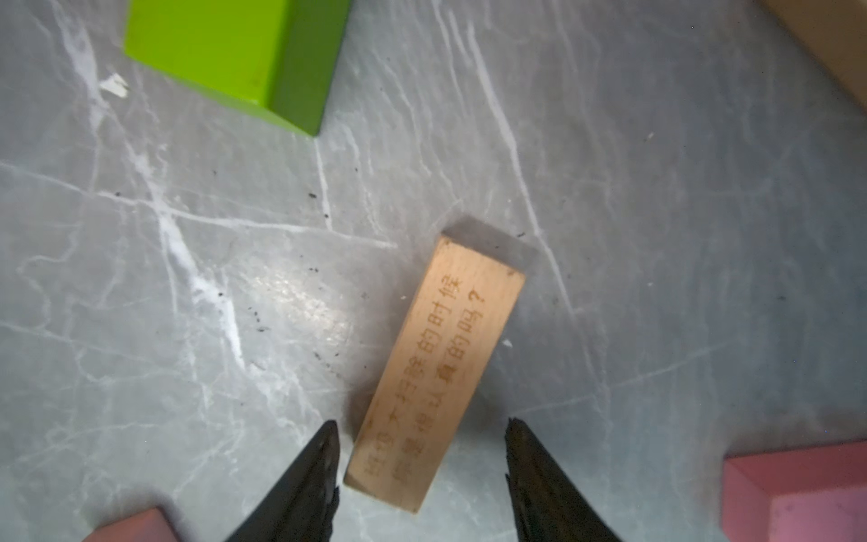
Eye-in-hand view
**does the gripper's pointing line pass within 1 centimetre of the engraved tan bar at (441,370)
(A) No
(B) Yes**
(A)

